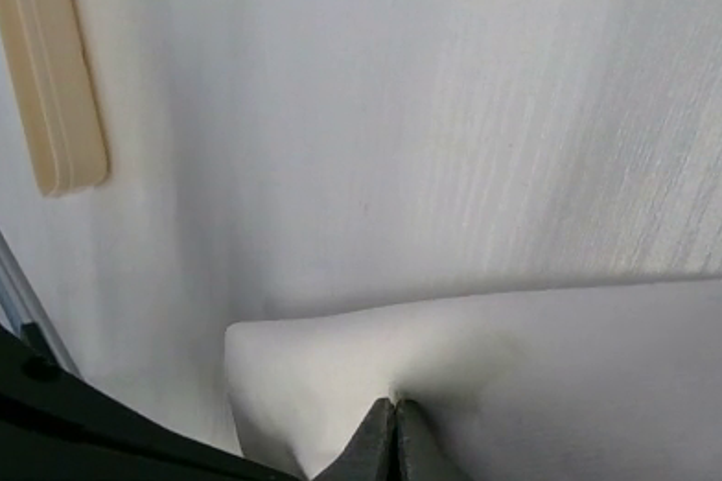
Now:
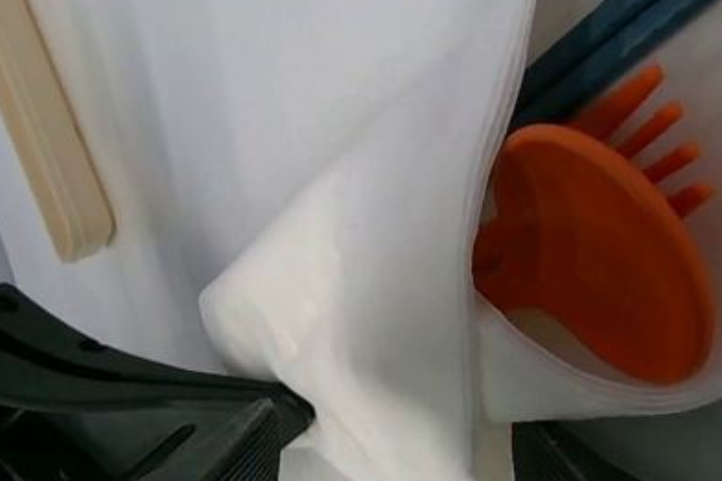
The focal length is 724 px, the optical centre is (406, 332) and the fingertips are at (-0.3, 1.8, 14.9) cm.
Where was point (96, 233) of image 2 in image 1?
[88, 176]
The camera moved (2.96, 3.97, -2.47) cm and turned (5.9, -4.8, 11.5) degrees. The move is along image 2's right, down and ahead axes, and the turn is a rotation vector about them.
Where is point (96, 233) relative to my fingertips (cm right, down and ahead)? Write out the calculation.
Match in image 1: (88, 176)
Lens distortion: small
Without the rotation = (88, 176) rotated by (-5.9, 4.8, -11.5) degrees = (145, 313)
Shift in y = 313 - 233 = 80 px
Pixels from centre = 313 - 332 = -19 px
Depth = (focal length * move down - pixels from centre * move ahead) / shift = (724 * 3.97 - (-19) * (-2.47)) / 80 = (2874.28 - 46.93) / 80 = 2827.35 / 80 = 35.3 cm
Right of the camera: about -15.2 cm
Down from the camera: about -4.9 cm
Offset = (right, down, depth) - fingertips = (-15.2, -4.9, 35.3) - (-0.3, 1.8, 14.9) = (-14.9, -6.7, 20.4) cm
Would the fingertips close on that exact spot? no
